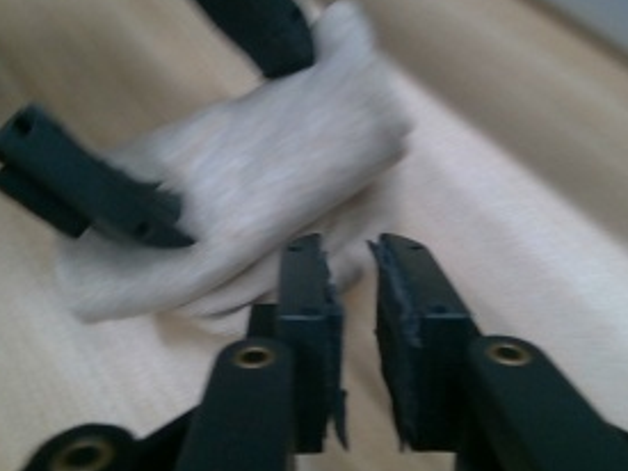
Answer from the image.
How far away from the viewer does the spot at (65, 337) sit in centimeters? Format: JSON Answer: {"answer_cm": 13.8}
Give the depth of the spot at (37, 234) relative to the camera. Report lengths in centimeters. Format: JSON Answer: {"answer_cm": 15.1}
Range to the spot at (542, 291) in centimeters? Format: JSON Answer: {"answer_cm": 12.9}
